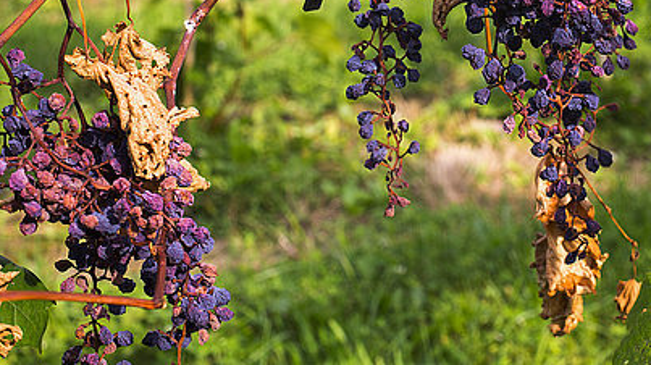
What's the distance from my viewpoint to the spot at column 600, row 4 (centimetres)? No need to be exact. Answer in a sentence.
It's about 59 centimeters away.
Estimate the distance from the camera to the green grape leaf at column 23, row 309. In centimetres, please. No need to be exact. Tell me briefly.
Around 64 centimeters.
How far off is the grape stem at column 209, row 8 from the shriveled leaf at column 556, row 265 (centimetres)? No need to be exact. Tell me briefly.
21 centimeters or so.
Give me the range from the camera to the grape stem at column 209, row 8. In centimetres, please. No need to be exact. Tell me briefly.
Looks like 61 centimeters.
Based on this photo, what's the distance between the green grape leaf at column 23, row 309 and the spot at column 136, row 91 (centimetres)? No need to be exact. Answer in a sentence.
I get 15 centimeters.
